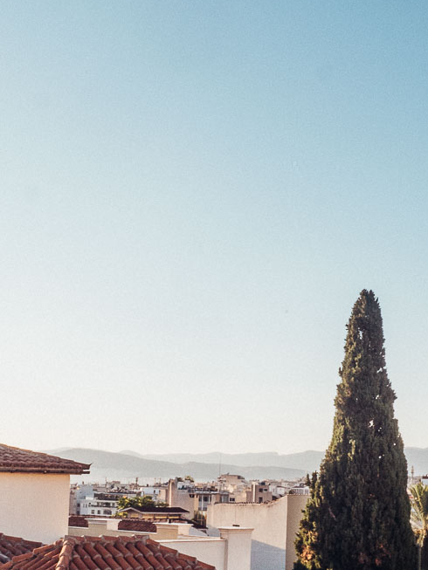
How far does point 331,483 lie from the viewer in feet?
120

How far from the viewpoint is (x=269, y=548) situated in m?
40.2

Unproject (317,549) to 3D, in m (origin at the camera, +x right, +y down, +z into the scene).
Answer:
(4.55, 11.68, 35.76)

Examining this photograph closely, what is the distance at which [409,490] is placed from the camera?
43418mm

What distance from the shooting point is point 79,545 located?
518 inches

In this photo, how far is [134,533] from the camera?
26.0 m

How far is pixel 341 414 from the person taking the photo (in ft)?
124

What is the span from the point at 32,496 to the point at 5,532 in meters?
1.22

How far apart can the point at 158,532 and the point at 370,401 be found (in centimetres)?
1432

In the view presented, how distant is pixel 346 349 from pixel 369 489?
6.80m

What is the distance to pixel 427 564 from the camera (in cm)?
4469

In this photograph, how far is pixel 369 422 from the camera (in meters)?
37.3

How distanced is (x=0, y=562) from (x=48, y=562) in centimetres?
155

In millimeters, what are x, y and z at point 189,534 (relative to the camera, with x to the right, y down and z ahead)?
(-854, 8465, 27672)

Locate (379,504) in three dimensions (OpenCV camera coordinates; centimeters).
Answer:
(724, 961, 3561)

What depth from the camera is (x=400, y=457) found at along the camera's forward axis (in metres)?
37.1
